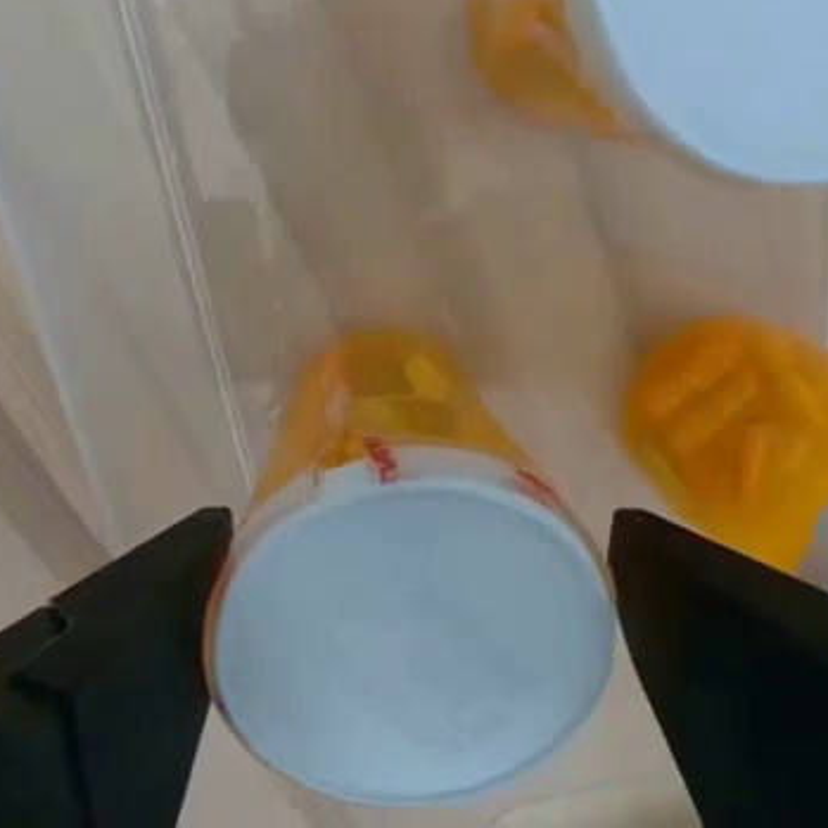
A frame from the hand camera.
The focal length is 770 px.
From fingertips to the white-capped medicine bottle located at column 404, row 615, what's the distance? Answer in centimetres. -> 2.6
